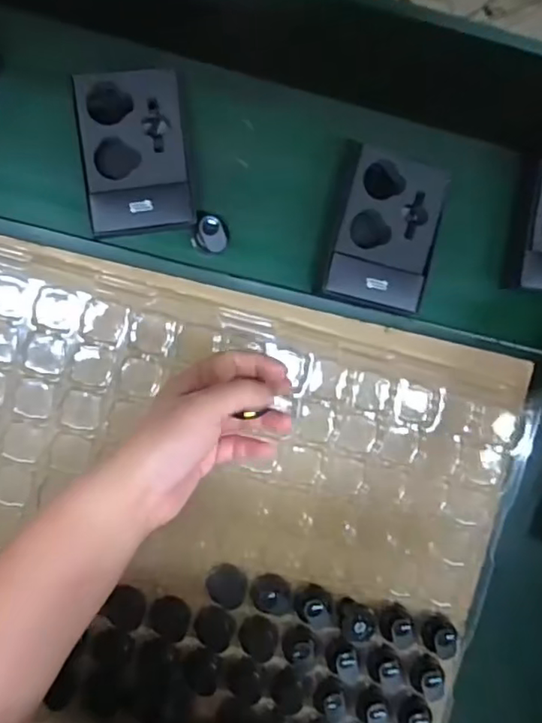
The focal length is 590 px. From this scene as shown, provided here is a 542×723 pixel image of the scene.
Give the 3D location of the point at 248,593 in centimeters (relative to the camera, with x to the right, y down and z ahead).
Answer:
(-2.0, 19.0, 49.9)

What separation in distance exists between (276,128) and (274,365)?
0.212m

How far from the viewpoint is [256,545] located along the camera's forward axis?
0.502 metres

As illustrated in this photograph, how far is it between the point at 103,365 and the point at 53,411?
54mm

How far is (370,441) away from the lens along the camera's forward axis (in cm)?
50.6

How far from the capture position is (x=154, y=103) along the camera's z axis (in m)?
0.432

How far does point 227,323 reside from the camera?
0.465m

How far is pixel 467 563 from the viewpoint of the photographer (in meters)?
0.543

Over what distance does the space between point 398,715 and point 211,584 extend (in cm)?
19.8

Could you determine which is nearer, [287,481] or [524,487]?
[287,481]

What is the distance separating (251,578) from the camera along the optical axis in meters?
0.504

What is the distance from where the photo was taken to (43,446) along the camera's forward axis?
0.459 metres

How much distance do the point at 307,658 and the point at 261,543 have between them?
0.109 meters

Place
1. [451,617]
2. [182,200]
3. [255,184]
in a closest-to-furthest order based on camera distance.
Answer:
[182,200], [255,184], [451,617]

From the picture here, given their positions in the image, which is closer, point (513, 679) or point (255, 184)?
point (255, 184)

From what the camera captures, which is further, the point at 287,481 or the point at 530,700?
the point at 530,700

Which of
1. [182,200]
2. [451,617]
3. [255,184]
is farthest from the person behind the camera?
[451,617]

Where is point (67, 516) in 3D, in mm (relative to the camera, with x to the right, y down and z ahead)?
(-107, 81, 304)

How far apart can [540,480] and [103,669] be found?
40.3 cm

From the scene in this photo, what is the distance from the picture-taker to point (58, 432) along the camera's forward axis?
0.457 meters

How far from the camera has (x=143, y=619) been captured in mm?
484

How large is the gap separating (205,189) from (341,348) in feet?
0.563

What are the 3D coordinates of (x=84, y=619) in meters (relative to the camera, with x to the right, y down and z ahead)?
(-0.101, 0.138, 0.313)
